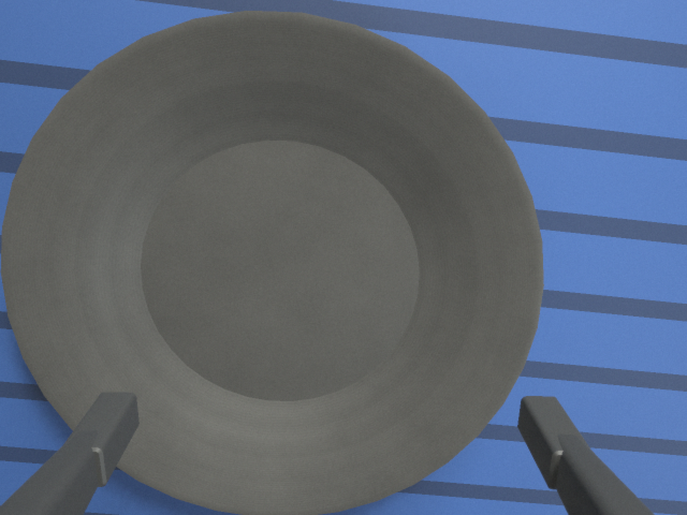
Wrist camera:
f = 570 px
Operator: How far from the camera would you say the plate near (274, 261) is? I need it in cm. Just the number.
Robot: 21.0
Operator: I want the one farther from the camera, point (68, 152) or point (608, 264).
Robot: point (608, 264)
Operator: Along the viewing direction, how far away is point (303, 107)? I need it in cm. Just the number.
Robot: 18.8
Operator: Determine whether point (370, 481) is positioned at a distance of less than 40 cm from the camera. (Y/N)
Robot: Y
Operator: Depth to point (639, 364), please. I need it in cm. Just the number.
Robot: 23.1
